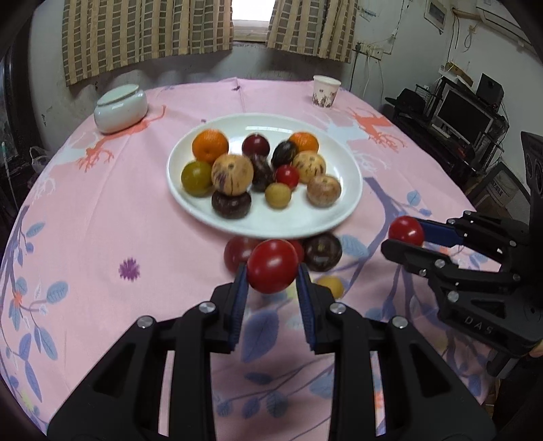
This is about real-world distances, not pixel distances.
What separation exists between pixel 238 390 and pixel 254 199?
0.656 feet

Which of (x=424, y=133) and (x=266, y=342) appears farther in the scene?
(x=424, y=133)

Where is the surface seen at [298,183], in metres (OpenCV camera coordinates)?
(0.033, -0.040, 0.252)

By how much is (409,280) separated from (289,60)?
45.48 inches

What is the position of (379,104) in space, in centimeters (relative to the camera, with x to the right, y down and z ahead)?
(76.7, -78.6, 117.5)

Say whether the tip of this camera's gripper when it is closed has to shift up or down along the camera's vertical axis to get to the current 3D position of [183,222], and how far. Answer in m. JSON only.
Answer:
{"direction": "up", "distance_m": 0.027}

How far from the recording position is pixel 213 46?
0.68 m

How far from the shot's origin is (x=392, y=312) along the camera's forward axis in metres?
0.17

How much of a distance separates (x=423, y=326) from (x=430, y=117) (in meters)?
1.68

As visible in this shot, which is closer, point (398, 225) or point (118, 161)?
point (398, 225)

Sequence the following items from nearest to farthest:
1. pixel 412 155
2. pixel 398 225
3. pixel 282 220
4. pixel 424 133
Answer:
1. pixel 398 225
2. pixel 282 220
3. pixel 412 155
4. pixel 424 133

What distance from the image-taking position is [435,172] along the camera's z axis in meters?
0.35

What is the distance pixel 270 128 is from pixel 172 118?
219 mm

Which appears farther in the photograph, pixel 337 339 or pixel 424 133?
pixel 424 133

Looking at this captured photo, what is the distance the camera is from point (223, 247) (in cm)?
20.5

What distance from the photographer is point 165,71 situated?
0.77 m

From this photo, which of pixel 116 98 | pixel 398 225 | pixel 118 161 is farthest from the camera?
pixel 116 98

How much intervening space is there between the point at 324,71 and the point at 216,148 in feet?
3.70

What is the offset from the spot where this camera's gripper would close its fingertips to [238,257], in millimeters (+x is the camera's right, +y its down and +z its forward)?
(-27, 0, 37)

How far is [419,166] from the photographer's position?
13.97 inches

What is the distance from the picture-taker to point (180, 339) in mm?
56

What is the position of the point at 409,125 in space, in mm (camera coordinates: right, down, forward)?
(860, -561, 1003)

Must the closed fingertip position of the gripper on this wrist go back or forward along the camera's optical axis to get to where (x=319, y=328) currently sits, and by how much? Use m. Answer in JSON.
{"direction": "back", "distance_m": 0.060}

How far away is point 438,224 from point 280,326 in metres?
0.16

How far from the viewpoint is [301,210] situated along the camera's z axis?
0.24 meters

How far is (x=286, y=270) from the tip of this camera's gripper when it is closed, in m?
0.02

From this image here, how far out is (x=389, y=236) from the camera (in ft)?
0.46
